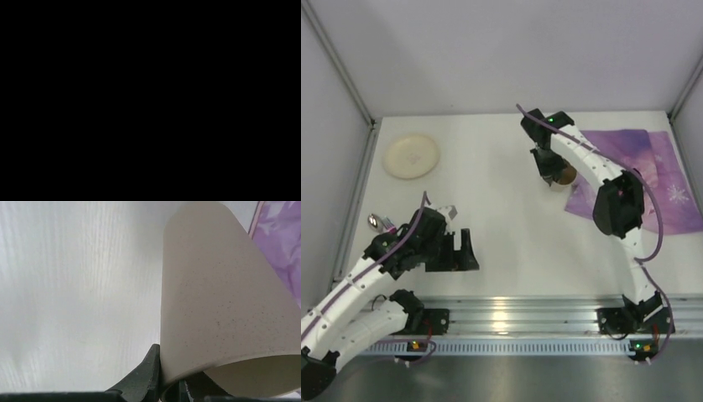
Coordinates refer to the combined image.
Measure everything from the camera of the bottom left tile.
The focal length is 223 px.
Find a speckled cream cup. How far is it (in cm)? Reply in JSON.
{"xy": [232, 321], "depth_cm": 8.7}
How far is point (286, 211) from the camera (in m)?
0.19
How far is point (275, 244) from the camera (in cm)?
21.2
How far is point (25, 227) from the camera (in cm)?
16.7
